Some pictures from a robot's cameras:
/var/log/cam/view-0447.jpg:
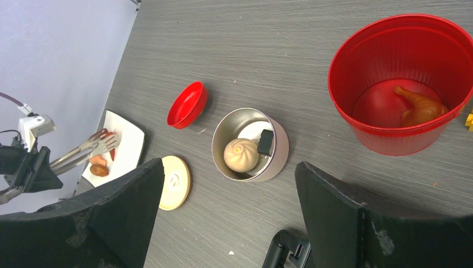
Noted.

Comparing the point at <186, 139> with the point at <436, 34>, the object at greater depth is the point at <186, 139>.
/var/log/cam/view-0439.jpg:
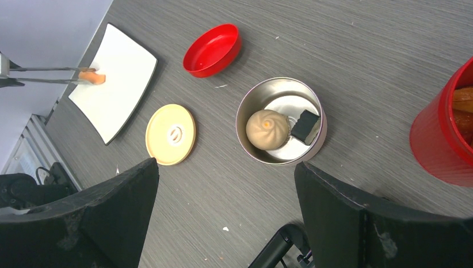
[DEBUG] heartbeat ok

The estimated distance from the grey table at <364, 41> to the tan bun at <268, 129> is 0.184 metres.
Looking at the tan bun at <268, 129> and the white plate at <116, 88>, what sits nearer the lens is the tan bun.
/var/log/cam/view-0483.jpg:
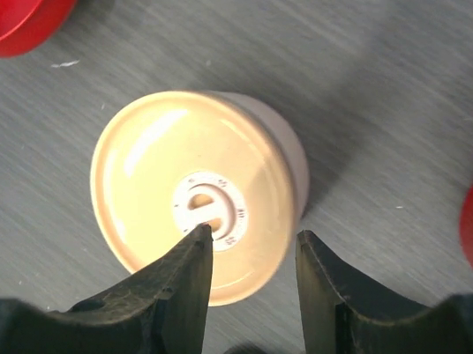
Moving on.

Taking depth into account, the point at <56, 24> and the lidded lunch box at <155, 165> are 0.112 metres apart.
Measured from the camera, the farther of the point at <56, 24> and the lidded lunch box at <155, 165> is the point at <56, 24>.
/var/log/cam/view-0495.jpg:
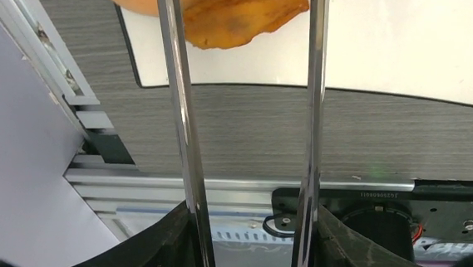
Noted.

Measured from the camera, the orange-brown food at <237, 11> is 0.183 metres away.
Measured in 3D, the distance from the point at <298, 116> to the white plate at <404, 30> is 0.101 metres.
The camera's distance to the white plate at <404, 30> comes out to 0.190 metres.
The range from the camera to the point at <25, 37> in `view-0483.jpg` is 0.231 metres.
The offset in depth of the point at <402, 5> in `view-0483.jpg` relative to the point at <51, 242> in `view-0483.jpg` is -0.120 metres.
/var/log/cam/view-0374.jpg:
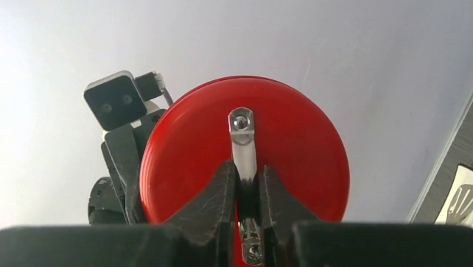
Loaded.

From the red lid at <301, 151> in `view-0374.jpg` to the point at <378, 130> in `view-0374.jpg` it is 0.587 metres.
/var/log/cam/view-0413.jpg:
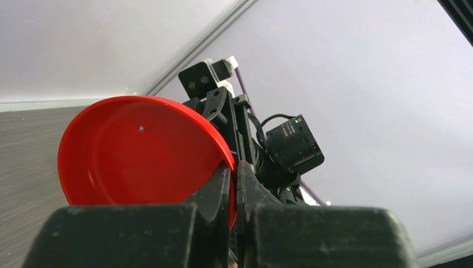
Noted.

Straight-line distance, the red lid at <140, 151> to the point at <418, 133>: 0.812 metres.
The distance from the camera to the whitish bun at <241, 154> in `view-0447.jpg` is 0.392 metres.
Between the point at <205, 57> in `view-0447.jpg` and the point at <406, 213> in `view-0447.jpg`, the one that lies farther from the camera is the point at <205, 57> in `view-0447.jpg`.
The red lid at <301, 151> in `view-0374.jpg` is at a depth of 0.148 metres.
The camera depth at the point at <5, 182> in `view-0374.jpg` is 0.742 metres.
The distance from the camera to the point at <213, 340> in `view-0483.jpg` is 0.303 metres.
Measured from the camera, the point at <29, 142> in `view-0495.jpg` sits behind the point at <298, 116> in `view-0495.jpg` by 0.068 metres.
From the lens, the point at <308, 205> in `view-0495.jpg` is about 0.124 metres away.
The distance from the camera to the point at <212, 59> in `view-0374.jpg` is 0.632 metres.
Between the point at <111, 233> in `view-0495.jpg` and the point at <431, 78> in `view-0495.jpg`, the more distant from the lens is the point at <111, 233> in `view-0495.jpg`.
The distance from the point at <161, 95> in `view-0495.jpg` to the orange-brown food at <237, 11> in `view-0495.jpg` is 0.113 metres.
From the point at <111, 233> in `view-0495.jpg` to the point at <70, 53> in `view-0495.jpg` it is 0.281 metres.
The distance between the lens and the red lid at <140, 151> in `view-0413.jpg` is 0.157 metres.
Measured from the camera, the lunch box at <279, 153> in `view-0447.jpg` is 0.357 metres away.
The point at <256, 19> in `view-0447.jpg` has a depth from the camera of 0.489 metres.
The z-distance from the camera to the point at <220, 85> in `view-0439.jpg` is 0.446 metres.
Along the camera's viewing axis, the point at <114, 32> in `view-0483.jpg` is 0.272 metres out.
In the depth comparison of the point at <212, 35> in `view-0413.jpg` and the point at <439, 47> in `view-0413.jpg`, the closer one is the point at <439, 47> in `view-0413.jpg`.
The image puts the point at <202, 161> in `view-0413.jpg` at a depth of 0.151 metres.
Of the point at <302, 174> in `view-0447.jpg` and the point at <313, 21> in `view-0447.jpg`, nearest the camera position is the point at <302, 174> in `view-0447.jpg`.
